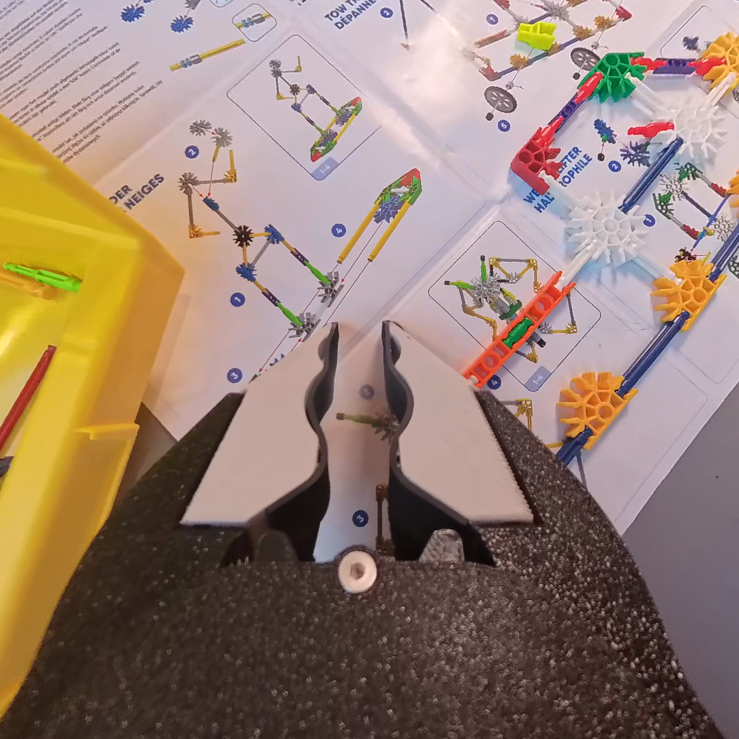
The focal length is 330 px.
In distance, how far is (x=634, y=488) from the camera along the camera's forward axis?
6.04 inches

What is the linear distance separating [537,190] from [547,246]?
30mm

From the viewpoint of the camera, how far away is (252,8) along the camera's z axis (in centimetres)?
17.0

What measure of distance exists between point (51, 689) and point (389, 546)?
11.7 centimetres

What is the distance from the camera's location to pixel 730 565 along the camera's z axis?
0.151 metres

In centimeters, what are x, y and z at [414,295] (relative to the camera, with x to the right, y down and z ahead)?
(2.2, -3.6, 15.8)

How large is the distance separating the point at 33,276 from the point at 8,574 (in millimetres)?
119

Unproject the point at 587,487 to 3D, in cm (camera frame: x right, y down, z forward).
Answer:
(10.0, 5.4, 15.3)

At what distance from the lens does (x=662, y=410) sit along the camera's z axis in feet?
0.520

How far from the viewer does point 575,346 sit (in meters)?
0.160

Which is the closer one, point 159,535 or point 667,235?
point 159,535

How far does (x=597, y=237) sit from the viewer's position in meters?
0.162

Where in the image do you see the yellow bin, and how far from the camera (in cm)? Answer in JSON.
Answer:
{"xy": [101, 309], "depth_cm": 10.1}

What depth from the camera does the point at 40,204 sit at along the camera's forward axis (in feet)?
0.312

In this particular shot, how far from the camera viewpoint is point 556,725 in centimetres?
4.0

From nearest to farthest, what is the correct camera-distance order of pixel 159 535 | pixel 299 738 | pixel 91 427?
1. pixel 299 738
2. pixel 159 535
3. pixel 91 427

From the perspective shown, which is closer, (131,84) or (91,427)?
(91,427)
